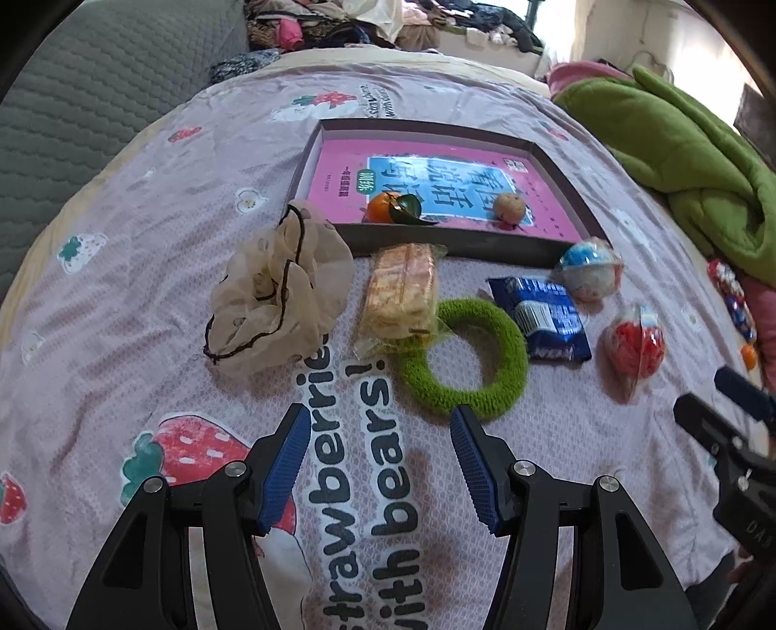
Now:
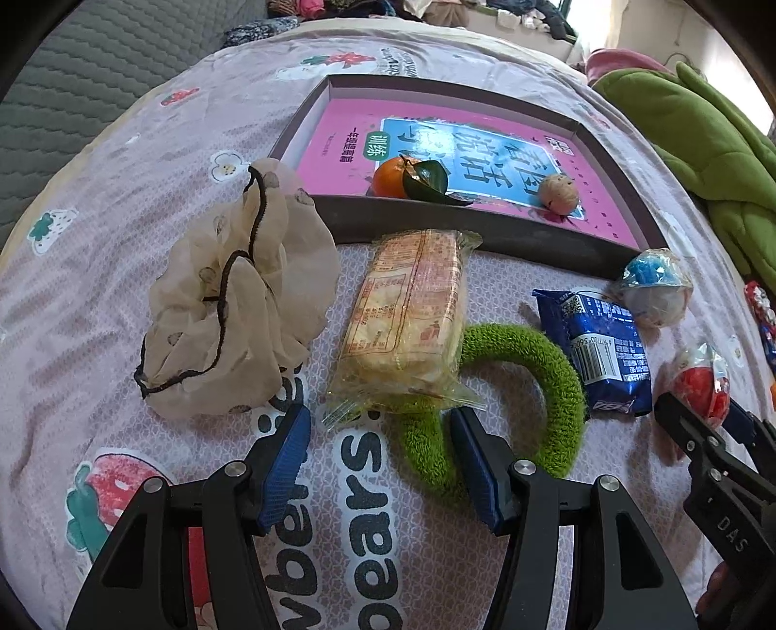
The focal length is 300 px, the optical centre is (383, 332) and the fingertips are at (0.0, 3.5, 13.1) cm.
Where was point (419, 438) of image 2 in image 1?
[414, 367]
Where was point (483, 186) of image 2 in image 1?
[449, 208]
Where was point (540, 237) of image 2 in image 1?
[494, 243]
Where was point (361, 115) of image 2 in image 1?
[350, 154]
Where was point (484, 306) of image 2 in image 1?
[452, 292]
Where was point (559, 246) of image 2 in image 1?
[510, 248]
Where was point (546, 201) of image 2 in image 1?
[499, 214]
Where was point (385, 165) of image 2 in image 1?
[375, 199]
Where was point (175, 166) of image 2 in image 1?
[202, 199]
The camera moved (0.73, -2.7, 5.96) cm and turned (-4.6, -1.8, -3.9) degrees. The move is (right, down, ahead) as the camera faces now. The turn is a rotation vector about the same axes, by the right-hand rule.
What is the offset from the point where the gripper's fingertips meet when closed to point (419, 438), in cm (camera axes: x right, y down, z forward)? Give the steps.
Same point in image 1: (414, 367)
Lens distortion: small
Without the rotation = (414, 367) rotated by (4.6, 1.8, 3.9) degrees = (422, 345)
Shift in y = 345 - 438 = -93 px
Pixels from centre = 345 - 332 = 13 px
Depth = (focal length * move down - pixels from centre * move ahead) / shift = (300 * (-2.7) - 13 * 5.96) / (-93) = (-810 - 77.48) / (-93) = -887.48 / (-93) = 9.5 cm
Right of the camera ~ 1.2 cm
Down from the camera ~ 3.6 cm
From the fingertips = (right, down, depth) - fingertips = (1.2, 3.6, 9.5) - (0.0, 3.5, 13.1) = (1.2, 0.1, -3.6) cm
Between the fingers? maybe
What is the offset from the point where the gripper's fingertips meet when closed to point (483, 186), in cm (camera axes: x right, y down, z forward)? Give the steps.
Same point in image 1: (449, 208)
Lens distortion: too large to triangulate
Depth by eye ~ 18.8 cm
Right of the camera ~ 7.1 cm
Down from the camera ~ -10.4 cm
From the fingertips = (right, down, depth) - fingertips = (7.1, -10.4, 18.8) - (0.0, 3.5, 13.1) = (7.1, -13.9, 5.7) cm
Between the fingers? no
